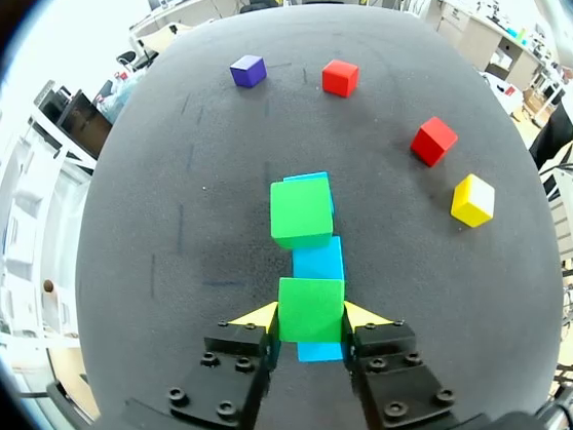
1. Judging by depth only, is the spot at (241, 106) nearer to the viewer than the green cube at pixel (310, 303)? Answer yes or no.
no
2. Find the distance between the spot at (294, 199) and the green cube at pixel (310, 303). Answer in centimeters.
about 5.1cm
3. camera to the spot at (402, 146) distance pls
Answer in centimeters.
about 17.9cm
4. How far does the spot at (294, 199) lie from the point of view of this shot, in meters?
about 0.109m
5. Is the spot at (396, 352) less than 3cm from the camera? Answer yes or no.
no
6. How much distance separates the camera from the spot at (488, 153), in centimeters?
about 16.3cm
